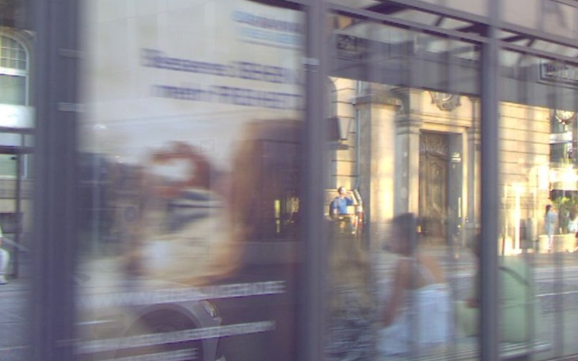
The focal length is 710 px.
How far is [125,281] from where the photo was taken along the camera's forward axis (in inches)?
109

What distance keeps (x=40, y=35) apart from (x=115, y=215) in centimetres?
71

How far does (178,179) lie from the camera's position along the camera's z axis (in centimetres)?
291

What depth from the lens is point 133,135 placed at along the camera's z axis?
2780mm

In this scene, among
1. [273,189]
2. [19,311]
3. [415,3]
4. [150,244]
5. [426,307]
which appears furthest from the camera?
[19,311]

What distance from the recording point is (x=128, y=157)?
9.07 feet

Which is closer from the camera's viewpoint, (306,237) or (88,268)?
(88,268)

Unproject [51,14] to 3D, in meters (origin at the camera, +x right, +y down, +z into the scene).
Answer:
(-0.85, -0.57, 2.47)

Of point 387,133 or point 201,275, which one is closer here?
point 201,275

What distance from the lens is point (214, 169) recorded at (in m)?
3.01

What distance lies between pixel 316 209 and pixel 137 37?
1111 millimetres

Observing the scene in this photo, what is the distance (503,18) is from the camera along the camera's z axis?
168 inches

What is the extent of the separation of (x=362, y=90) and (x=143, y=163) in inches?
47.4

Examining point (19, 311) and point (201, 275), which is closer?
point (201, 275)

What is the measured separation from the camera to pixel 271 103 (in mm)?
3210

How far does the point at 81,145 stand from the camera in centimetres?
262

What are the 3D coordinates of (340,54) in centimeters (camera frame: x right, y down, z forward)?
(34, -85, 510)

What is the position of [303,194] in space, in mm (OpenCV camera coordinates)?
(57, 64, 3223)

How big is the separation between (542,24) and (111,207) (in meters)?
3.02

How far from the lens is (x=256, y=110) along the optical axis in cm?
319

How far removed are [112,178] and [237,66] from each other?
76cm

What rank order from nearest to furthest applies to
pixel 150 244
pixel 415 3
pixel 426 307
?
pixel 150 244, pixel 415 3, pixel 426 307

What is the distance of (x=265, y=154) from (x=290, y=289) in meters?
0.59
